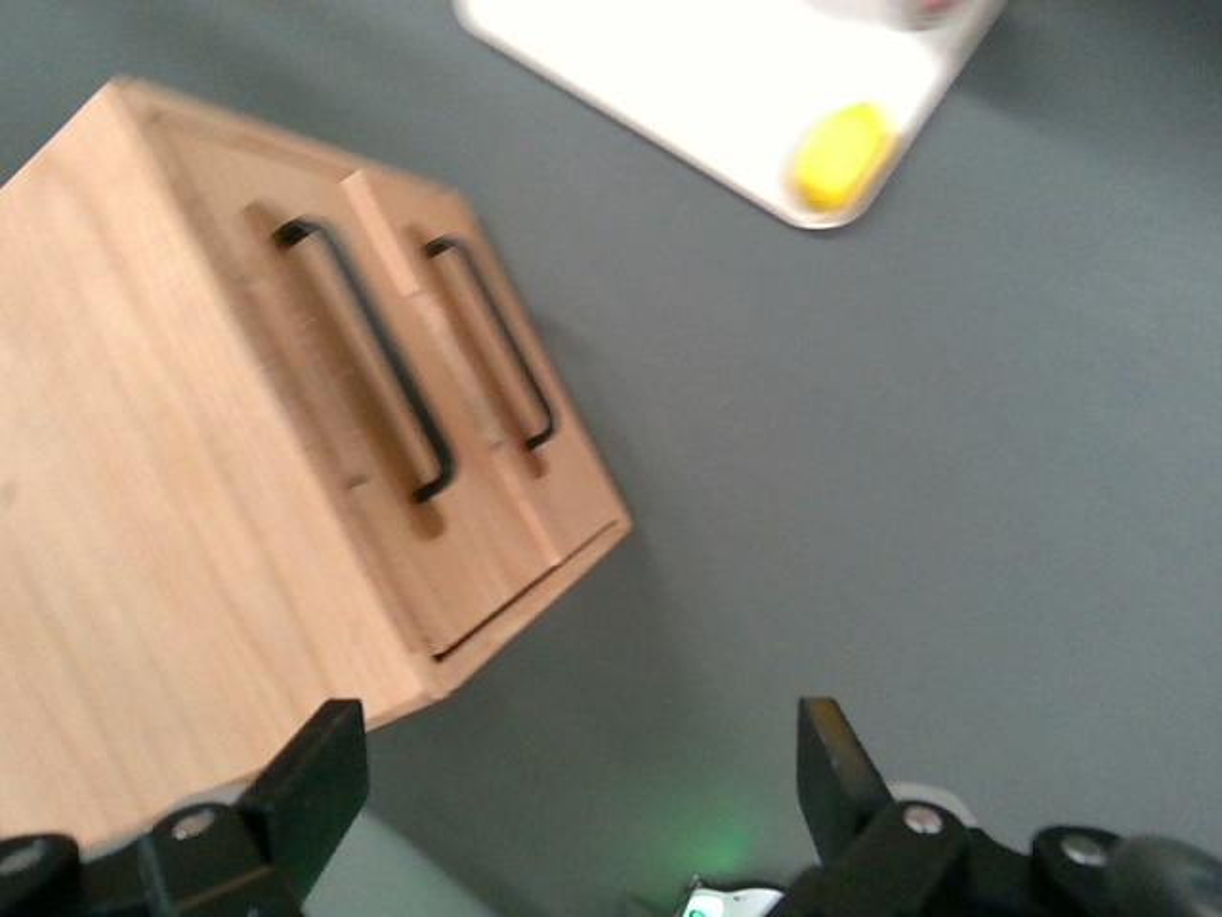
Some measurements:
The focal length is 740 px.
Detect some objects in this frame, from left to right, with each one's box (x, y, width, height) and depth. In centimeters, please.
1. wooden drawer cabinet: [0, 80, 630, 761], 34.8 cm
2. white tray: [454, 0, 550, 229], 56.9 cm
3. yellow block: [792, 101, 102, 109], 52.6 cm

